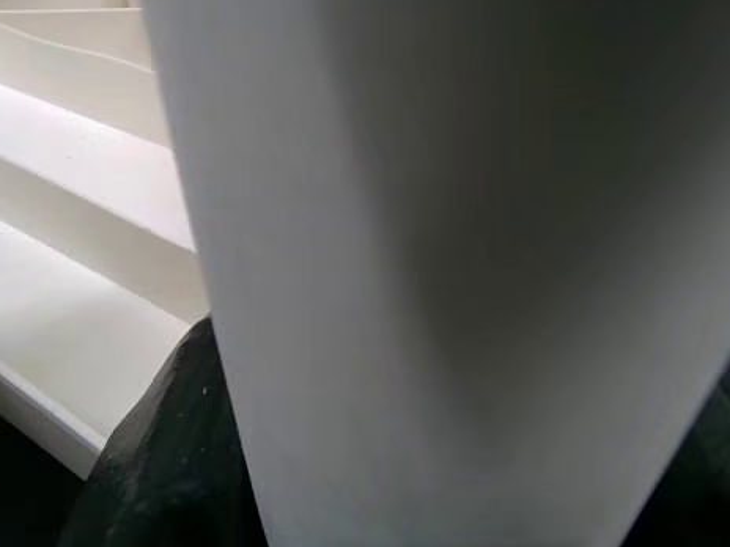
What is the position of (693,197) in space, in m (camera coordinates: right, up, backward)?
(0.028, 0.007, -0.054)

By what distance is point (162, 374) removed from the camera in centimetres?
6.9

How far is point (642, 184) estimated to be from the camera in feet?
0.172

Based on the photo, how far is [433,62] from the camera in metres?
0.048

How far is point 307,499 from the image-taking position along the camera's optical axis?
0.059 m

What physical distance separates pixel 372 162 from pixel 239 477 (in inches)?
1.22

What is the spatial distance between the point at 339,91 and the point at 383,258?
0.60 inches

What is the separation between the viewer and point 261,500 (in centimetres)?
6.1

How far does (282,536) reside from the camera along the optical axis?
62mm

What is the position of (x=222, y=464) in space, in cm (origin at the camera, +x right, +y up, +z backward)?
(-1.3, -1.7, -5.9)

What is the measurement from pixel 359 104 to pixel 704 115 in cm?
2.8

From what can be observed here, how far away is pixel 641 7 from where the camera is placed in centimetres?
4.6

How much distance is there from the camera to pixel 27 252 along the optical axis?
21.6 centimetres

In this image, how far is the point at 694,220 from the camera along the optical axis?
0.056 meters

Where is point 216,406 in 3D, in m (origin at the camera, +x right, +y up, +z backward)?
(-0.015, -0.013, -0.062)
